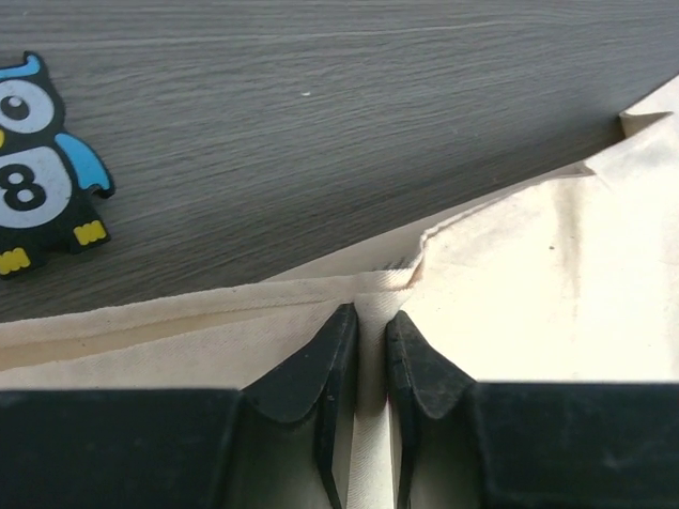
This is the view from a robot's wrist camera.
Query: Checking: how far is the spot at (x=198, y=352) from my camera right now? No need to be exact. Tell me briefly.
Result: About 17 cm.
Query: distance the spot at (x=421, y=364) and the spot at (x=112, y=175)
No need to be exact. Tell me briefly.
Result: Roughly 16 cm in a straight line.
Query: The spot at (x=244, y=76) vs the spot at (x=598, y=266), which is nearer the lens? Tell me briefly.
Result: the spot at (x=244, y=76)
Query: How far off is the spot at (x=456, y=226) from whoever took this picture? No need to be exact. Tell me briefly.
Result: About 20 cm from the camera.
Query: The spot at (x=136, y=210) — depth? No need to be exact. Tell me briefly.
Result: The spot at (x=136, y=210) sits about 20 cm away.
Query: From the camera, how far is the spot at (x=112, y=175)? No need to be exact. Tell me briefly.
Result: It's about 19 cm away.
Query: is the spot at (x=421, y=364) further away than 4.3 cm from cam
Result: yes
